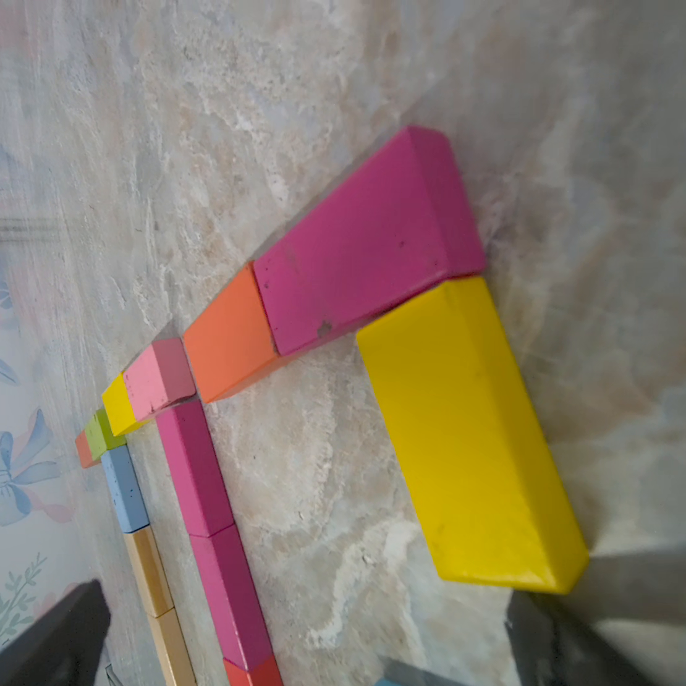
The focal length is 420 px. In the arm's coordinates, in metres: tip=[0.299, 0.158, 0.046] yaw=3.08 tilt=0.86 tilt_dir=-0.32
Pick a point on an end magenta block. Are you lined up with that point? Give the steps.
End magenta block: at (389, 238)
Spot straight below the gripper: (416, 536)
Gap right in the image ≈ -0.002 m
Gap up in the image ≈ 0.076 m
Image right, in the arm's axes = (cos(yaw), sin(yaw)) = (cos(3.08), sin(3.08)) = (-0.998, 0.062)
Image up, in the arm's axes = (-sin(yaw), cos(yaw)) = (-0.062, -0.998)
Move = gap right × image right + gap up × image up = -0.002 × (-0.998, 0.062) + 0.076 × (-0.062, -0.998) = (-0.003, -0.076) m
New position = tip + move = (0.299, 0.158) + (-0.003, -0.076) = (0.296, 0.082) m
Length of the move = √((-0.003)² + (-0.076)²) = 0.076 m
Lined up (within 0.02 m)? 0.076 ≥ 0.02, so no
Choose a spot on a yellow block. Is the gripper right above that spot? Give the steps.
Yellow block: at (496, 516)
Spot straight below the gripper: (416, 536)
Gap right in the image ≈ 0.027 m
Gap up in the image ≈ 0.026 m
Image right, in the arm's axes = (cos(yaw), sin(yaw)) = (cos(3.08), sin(3.08)) = (-0.998, 0.062)
Image up, in the arm's axes = (-sin(yaw), cos(yaw)) = (-0.062, -0.998)
Move = gap right × image right + gap up × image up = 0.027 × (-0.998, 0.062) + 0.026 × (-0.062, -0.998) = (-0.029, -0.024) m
New position = tip + move = (0.299, 0.158) + (-0.029, -0.024) = (0.270, 0.134) m
Length of the move = √((-0.029)² + (-0.024)²) = 0.038 m
Lined up (within 0.02 m)? 0.038 ≥ 0.02, so no
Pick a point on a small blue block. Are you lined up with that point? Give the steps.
Small blue block: at (117, 461)
Spot straight below the gripper: (416, 536)
Gap right in the image ≈ -0.257 m
Gap up in the image ≈ -0.073 m, ignoring height (the point only appears above the landing spot because of the viewpoint)
Image right, in the arm's axes = (cos(yaw), sin(yaw)) = (cos(3.08), sin(3.08)) = (-0.998, 0.062)
Image up, in the arm's axes = (-sin(yaw), cos(yaw)) = (-0.062, -0.998)
Move = gap right × image right + gap up × image up = -0.257 × (-0.998, 0.062) + (-0.073) × (-0.062, -0.998) = (0.261, 0.057) m
New position = tip + move = (0.299, 0.158) + (0.261, 0.057) = (0.560, 0.215) m
Length of the move = √(0.261² + 0.057²) = 0.267 m
Lined up (within 0.02 m)? 0.267 ≥ 0.02, so no
